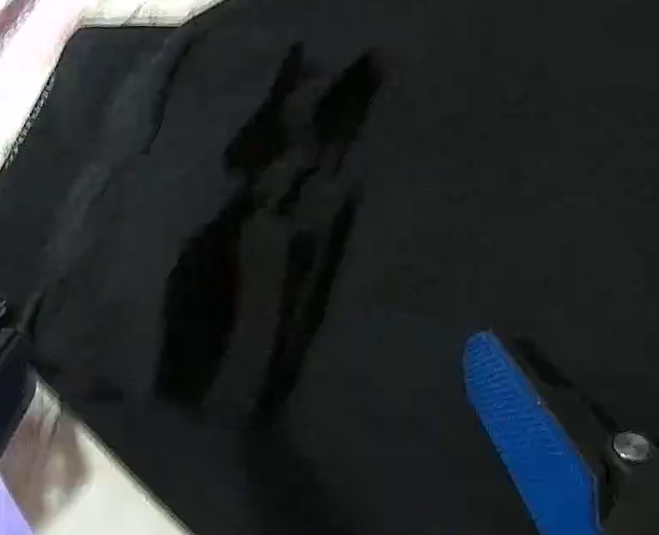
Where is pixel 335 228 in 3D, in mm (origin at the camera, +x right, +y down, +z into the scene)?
(2, -13, 174)

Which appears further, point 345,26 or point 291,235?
point 345,26

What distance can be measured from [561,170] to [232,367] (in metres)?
0.120

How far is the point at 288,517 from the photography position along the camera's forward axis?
14.3 centimetres

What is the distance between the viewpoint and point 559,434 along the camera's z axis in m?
0.080

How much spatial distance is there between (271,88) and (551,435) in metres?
0.165

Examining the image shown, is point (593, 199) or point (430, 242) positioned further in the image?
point (430, 242)

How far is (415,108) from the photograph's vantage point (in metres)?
0.176

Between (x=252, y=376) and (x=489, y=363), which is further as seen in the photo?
(x=252, y=376)

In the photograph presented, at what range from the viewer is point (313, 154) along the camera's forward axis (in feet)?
0.622

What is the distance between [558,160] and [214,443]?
13.8 centimetres

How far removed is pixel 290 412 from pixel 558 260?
3.48 inches

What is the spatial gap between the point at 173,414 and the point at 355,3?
0.605ft

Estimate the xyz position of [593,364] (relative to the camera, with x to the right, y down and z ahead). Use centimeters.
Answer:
(6.5, 2.5, 11.7)

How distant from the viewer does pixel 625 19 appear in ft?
0.461

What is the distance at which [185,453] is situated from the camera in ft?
0.561

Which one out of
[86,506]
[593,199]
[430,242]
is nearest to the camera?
[593,199]

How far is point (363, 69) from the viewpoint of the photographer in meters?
0.194

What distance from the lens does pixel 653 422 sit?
0.102m

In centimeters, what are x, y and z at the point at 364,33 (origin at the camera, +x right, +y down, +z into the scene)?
(1.7, -9.5, 20.2)

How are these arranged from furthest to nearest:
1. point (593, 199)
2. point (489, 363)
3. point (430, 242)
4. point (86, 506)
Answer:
point (86, 506), point (430, 242), point (593, 199), point (489, 363)

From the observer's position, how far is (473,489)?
0.120m

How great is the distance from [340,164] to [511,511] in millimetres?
125
